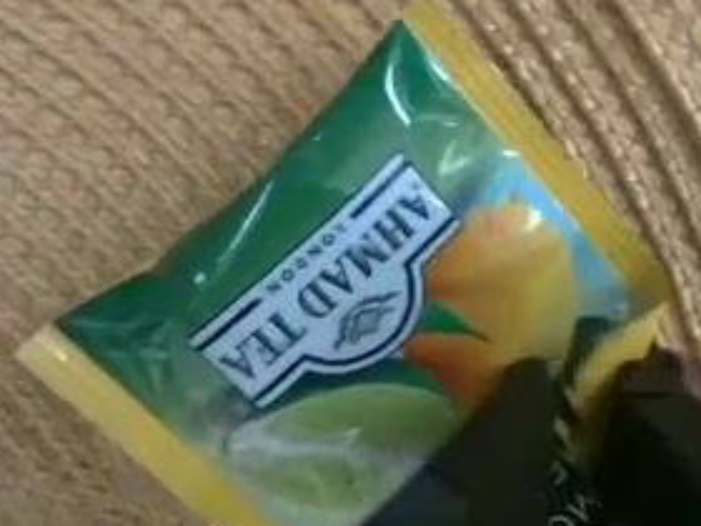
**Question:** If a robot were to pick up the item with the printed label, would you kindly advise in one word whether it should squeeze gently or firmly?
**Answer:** Gently

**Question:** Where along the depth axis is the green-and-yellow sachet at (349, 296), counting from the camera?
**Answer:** 9.5 centimeters.

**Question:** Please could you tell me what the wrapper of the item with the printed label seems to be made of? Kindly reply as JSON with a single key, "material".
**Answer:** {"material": "shiny plastic or foil film"}

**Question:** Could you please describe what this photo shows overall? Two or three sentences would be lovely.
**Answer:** A green sachet with yellow edges, labelled "Ahmad Tea London" and printed with pictures of fruit, lies on a tan, textured surface with a woven look. The label appears upside down from this view. Dark gripper fingers reach in from the lower right and overlap one corner of the sachet.

